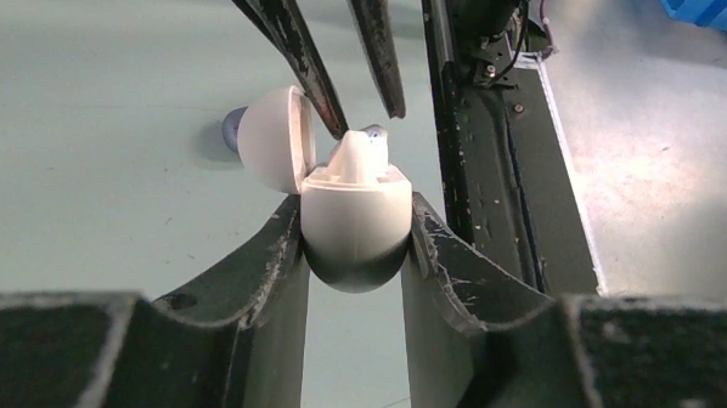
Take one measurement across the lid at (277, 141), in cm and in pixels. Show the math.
Physical span ≈ 1.8 cm
Endpoints: (239, 146), (313, 137)
Span in pixels = √((313 − 239)² + (146 − 137)²) = 75 px
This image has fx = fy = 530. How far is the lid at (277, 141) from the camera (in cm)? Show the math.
Depth = focal length × physical span / span in pixels = 530 × 1.8 / 75 = 12.7 cm
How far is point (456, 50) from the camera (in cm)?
61.8
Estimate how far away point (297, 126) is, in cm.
12.0
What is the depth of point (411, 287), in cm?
8.4
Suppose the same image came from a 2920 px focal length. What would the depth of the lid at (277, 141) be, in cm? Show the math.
Depth = focal length × physical span / span in pixels = 2920 × 1.8 / 75 = 70.1 cm
